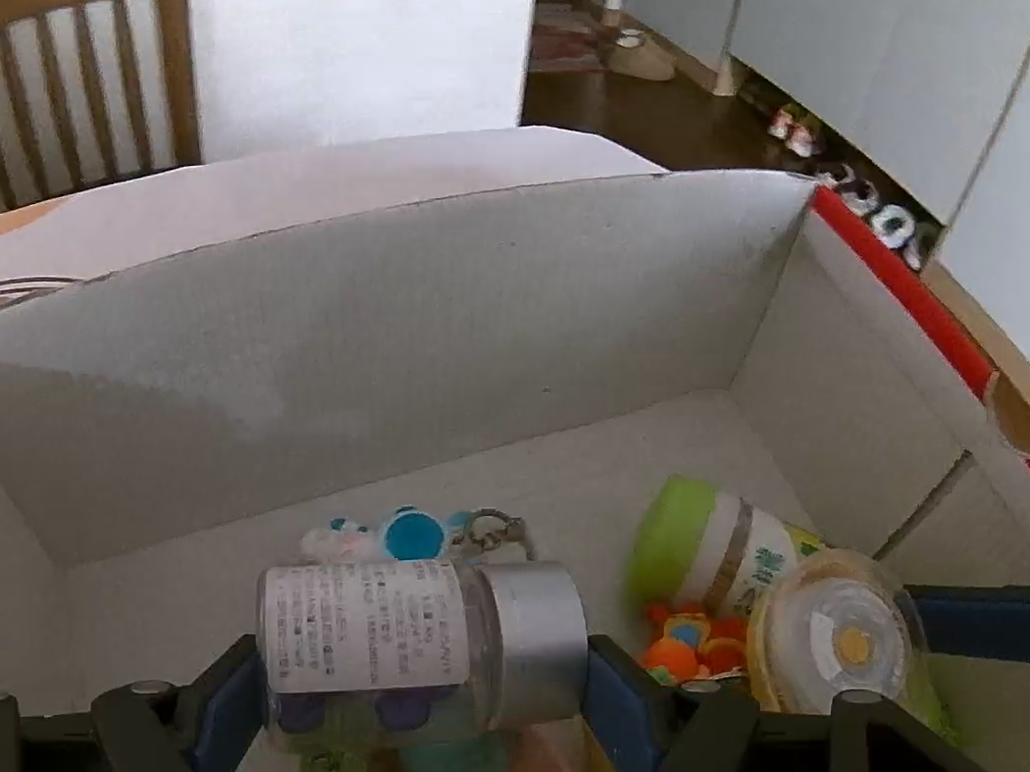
### Splitting the image down the middle and listing items per half, on which half's list, right or left, does the box at (119, 446) appear?
left

### Does the right side of the frame lie nearer to the box at (119, 446) than the left side does?
no

